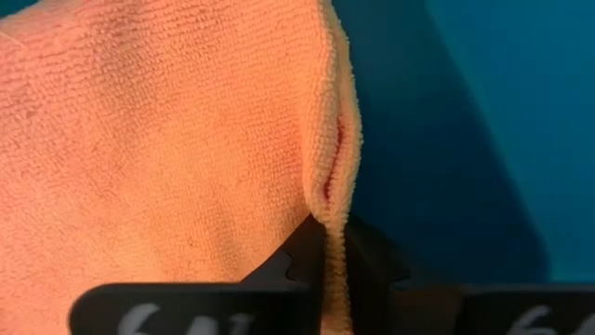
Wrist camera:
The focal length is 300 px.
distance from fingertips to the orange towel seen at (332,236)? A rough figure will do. I estimate 2cm.
